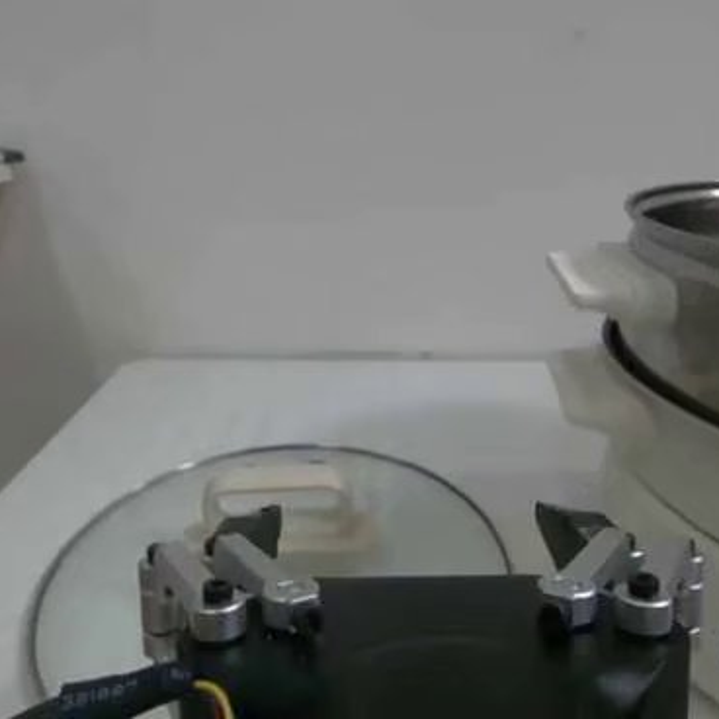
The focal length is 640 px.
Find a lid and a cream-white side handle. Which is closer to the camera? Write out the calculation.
Lid: at (346, 491), depth: about 37.2 cm
Cream-white side handle: at (612, 286), depth: about 28.7 cm
Compare the depths: 28.7 < 37.2
Answer: cream-white side handle
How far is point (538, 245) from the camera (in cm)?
65.6
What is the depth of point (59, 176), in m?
0.643
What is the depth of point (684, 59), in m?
0.581
